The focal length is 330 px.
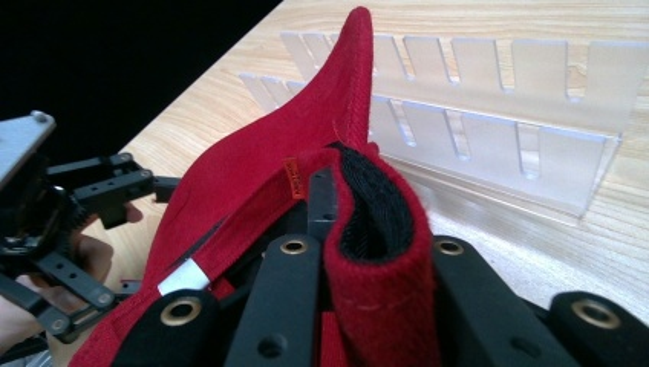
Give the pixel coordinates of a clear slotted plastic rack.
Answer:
(490, 115)

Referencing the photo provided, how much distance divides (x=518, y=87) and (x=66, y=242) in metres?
0.309

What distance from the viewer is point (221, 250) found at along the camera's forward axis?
0.122m

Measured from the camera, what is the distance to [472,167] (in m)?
0.214

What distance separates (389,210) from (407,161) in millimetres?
187

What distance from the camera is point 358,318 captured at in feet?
0.202

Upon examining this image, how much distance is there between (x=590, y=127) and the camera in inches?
8.48

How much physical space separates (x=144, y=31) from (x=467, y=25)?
0.783 meters

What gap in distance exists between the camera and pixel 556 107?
220mm

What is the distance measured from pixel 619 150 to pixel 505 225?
0.082 m

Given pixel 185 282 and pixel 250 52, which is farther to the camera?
pixel 250 52

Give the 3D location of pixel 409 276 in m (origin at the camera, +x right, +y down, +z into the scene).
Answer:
(0.015, 0.017, 0.060)

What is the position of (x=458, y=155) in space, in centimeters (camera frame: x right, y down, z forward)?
(8.6, -1.8, 21.3)

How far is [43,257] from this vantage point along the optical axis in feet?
0.611

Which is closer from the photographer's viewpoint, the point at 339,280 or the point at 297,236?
the point at 339,280

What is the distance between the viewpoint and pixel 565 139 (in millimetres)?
152

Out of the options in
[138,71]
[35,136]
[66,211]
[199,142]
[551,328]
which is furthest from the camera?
[138,71]

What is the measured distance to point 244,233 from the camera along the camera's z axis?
0.413 feet
